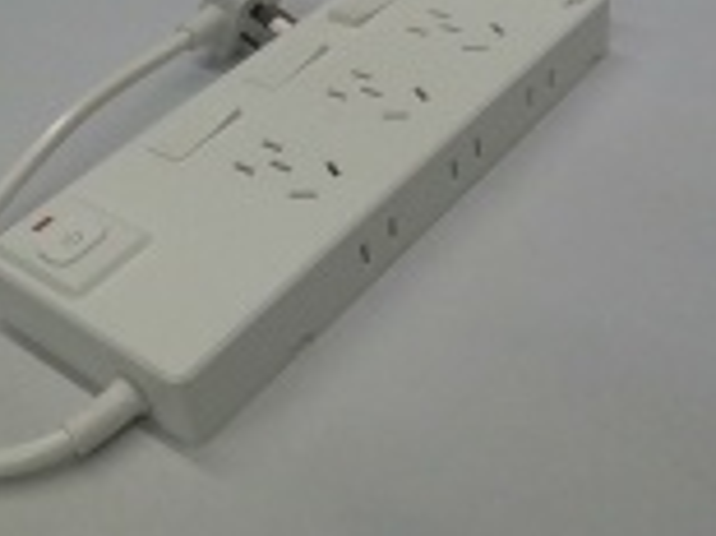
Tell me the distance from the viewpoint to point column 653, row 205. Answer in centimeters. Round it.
Approx. 30cm.
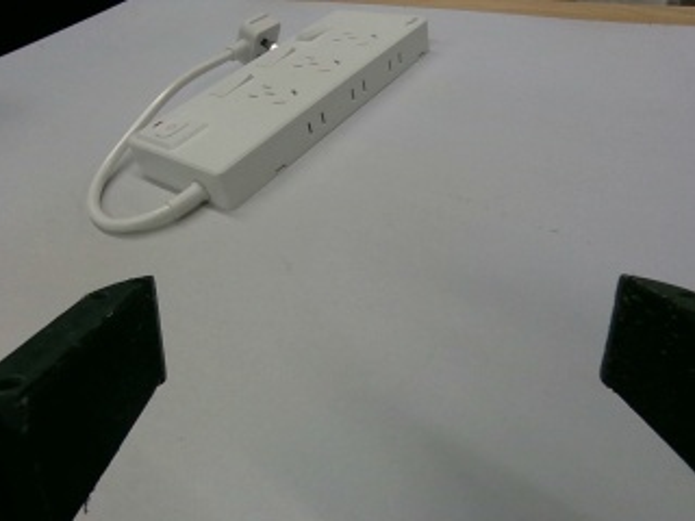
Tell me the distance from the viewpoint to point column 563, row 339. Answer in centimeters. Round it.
Approx. 17cm.
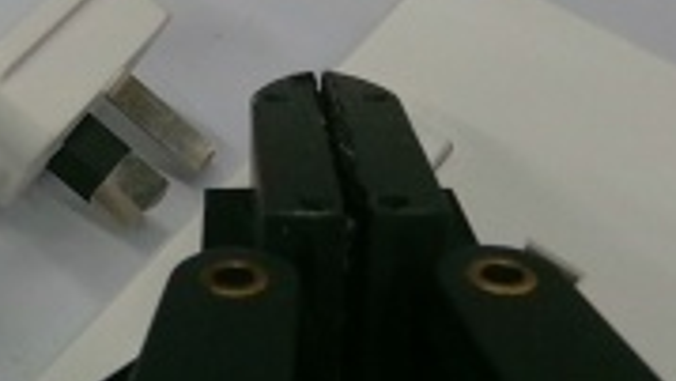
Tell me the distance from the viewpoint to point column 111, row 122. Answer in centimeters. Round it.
Approx. 14cm.
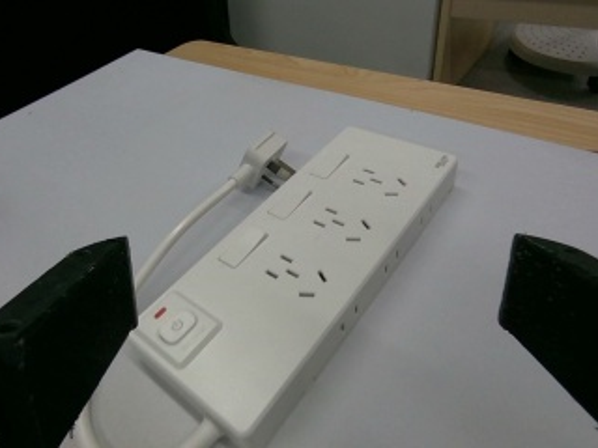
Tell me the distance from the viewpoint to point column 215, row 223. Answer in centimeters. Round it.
Approx. 29cm.
